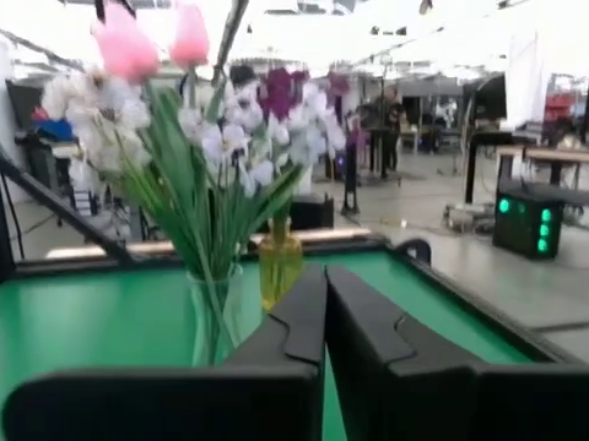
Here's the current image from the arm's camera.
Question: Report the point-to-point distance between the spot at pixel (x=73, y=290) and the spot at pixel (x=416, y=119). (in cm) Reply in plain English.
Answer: Roughly 565 cm.

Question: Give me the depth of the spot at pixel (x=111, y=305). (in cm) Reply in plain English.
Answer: The camera is 59 cm from the spot at pixel (x=111, y=305).

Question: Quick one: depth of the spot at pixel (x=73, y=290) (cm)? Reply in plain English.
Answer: Approximately 65 cm.

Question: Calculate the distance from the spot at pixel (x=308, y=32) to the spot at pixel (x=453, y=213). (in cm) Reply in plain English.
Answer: I get 296 cm.

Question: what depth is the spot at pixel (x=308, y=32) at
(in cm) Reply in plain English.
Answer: The spot at pixel (x=308, y=32) sits about 521 cm away.

